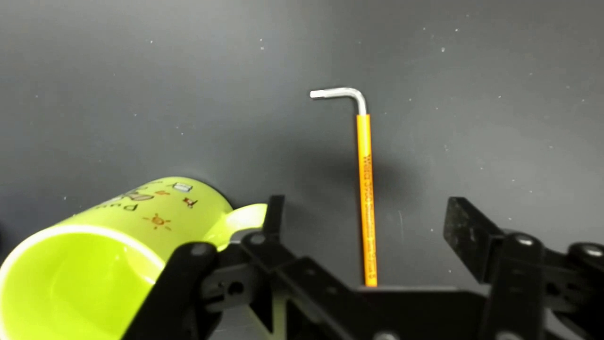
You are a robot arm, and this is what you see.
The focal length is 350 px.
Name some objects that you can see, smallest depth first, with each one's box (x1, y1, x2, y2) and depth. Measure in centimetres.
- yellow-green mug: [0, 177, 267, 340]; 18.2 cm
- orange hex key: [310, 87, 377, 287]; 21.5 cm

